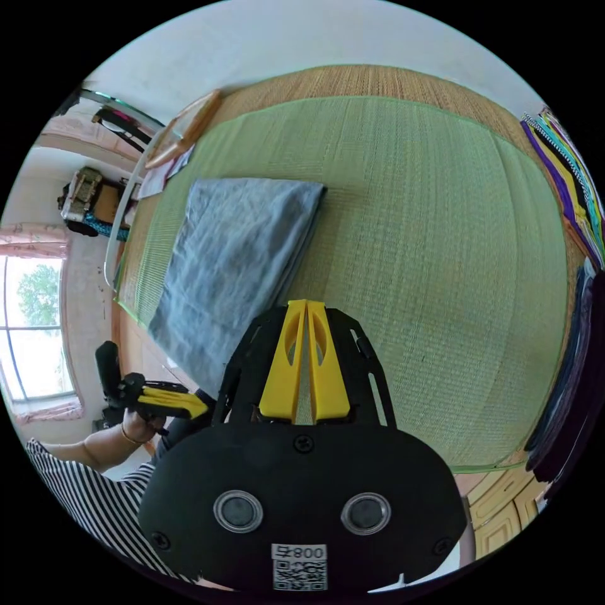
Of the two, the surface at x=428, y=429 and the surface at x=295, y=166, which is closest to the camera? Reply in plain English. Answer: Between the surface at x=295, y=166 and the surface at x=428, y=429, the nearer to the camera turns out to be the surface at x=428, y=429.
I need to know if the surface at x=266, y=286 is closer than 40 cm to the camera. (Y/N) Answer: Y
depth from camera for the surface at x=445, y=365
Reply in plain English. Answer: Measured from the camera, the surface at x=445, y=365 is 26.3 cm away.
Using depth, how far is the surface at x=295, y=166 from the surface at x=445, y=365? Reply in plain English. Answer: The straight-line distance between the surface at x=295, y=166 and the surface at x=445, y=365 is 56.5 cm.
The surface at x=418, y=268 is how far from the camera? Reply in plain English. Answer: The scene depth at the surface at x=418, y=268 is 28.8 cm.
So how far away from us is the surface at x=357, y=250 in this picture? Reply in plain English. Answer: The z-distance from the camera to the surface at x=357, y=250 is 32.7 cm.
